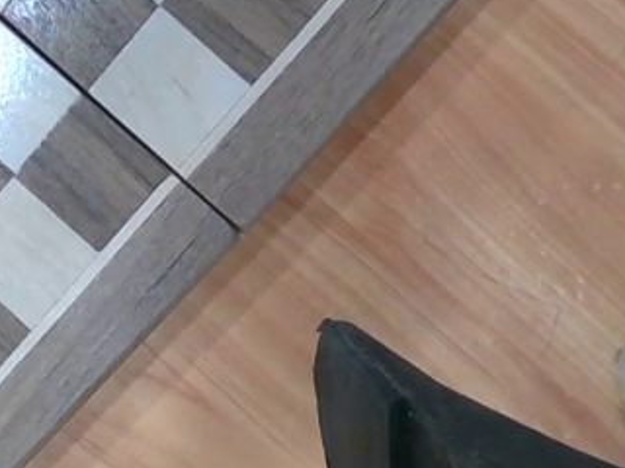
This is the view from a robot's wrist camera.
Point (198,387) is further than point (319,137) by how much? Tell me briefly.

Looks like 36 mm.

From the camera, how far is point (192,227)? Tell me briefly.

Roughly 215 mm.

Point (291,344) — depth? Tell me briefly.

Maybe 248 mm.

Estimate the true distance between point (291,344) and point (165,16). Tell me briefly.

They're about 101 mm apart.

quick q: point (165,16) under 100 mm from the cam?

no

Need depth of point (329,55) from the camera. Tell me briefly.

Somewhere near 210 mm.

